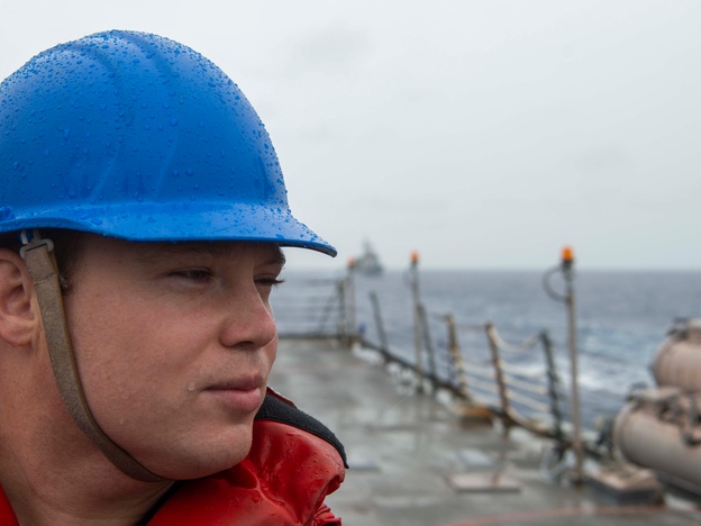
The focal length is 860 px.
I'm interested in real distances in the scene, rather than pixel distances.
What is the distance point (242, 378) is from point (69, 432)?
0.34 metres

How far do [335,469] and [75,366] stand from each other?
48 cm

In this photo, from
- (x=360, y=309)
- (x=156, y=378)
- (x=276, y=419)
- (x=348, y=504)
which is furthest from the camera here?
(x=360, y=309)

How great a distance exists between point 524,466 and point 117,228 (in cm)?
852

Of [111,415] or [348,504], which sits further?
[348,504]

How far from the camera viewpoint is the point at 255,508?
4.68 ft

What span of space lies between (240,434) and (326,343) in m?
19.4

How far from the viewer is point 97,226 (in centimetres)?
134

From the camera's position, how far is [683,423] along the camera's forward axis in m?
6.76

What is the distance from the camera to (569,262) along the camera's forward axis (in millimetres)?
8550

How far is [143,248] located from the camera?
1381 mm

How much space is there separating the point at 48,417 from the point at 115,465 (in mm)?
148

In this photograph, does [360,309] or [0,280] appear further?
[360,309]

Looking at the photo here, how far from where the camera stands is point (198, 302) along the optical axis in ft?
4.55

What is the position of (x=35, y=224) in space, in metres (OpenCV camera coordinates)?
(-0.51, -0.06, 1.40)

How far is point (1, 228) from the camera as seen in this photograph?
1436 mm

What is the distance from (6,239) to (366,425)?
384 inches

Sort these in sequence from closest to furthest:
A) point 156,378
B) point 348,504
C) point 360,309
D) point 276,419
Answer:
point 156,378
point 276,419
point 348,504
point 360,309

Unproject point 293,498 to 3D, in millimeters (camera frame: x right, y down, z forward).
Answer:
(-99, 410, 1483)

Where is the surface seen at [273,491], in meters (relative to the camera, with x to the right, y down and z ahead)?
(-0.14, 0.41, 1.51)

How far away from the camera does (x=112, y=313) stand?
1383 millimetres

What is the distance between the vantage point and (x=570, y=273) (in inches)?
334

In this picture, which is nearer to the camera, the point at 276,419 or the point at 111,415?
the point at 111,415
